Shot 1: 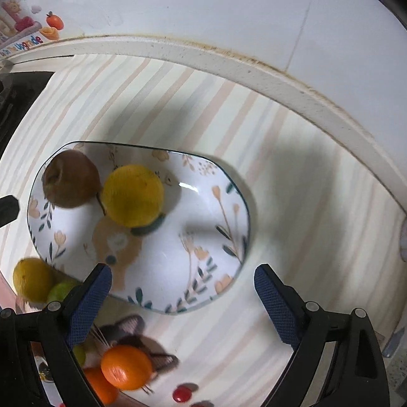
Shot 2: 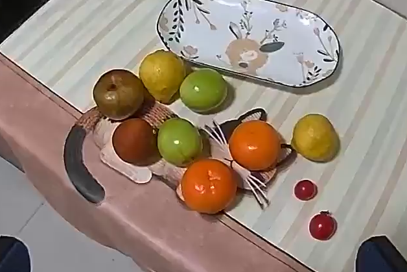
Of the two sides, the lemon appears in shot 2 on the right.
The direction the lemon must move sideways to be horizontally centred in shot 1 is right.
